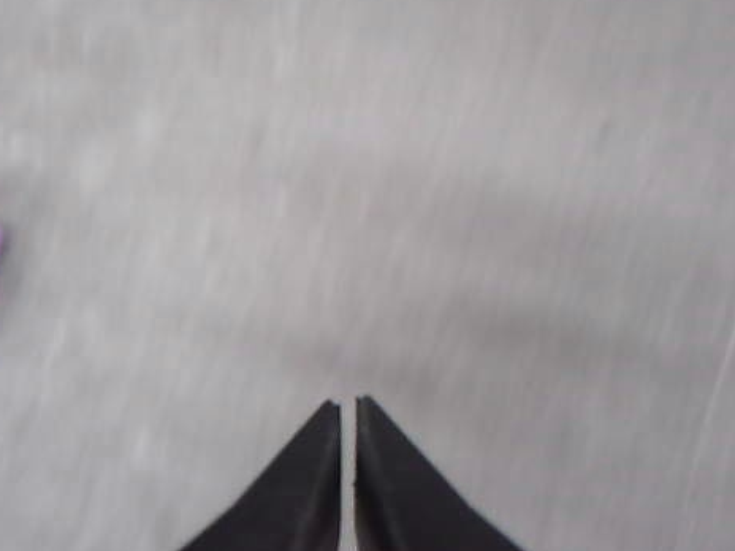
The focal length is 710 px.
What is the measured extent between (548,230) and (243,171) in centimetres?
16.8

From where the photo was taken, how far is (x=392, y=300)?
36.3cm

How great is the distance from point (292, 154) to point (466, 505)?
1.073ft

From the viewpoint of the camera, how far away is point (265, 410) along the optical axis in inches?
13.52

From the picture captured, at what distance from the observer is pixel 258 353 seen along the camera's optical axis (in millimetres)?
354

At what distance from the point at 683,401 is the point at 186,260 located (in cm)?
25.3

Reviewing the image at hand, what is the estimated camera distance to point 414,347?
0.353 meters

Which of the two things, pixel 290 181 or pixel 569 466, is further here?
pixel 290 181

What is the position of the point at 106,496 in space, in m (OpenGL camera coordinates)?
(-0.120, -0.102, -0.331)

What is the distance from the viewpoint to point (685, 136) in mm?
393

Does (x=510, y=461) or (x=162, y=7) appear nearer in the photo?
(x=510, y=461)

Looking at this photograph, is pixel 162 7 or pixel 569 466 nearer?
pixel 569 466

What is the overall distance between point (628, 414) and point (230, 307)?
19.8 centimetres

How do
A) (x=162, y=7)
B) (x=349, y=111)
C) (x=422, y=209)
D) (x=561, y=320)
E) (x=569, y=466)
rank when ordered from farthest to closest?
(x=162, y=7) → (x=349, y=111) → (x=422, y=209) → (x=561, y=320) → (x=569, y=466)

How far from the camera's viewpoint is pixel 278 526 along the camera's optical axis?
0.272 feet

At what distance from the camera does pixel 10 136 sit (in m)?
0.408

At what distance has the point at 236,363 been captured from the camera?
35.3 cm

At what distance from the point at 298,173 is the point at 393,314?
9.7cm

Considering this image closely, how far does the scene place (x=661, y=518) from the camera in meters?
0.321

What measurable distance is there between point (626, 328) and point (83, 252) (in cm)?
28.1

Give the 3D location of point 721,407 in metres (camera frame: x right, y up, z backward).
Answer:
(0.162, -0.061, -0.338)

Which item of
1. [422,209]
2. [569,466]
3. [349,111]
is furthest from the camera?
[349,111]

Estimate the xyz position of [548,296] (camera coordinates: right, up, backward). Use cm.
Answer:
(9.0, -1.1, -36.1)
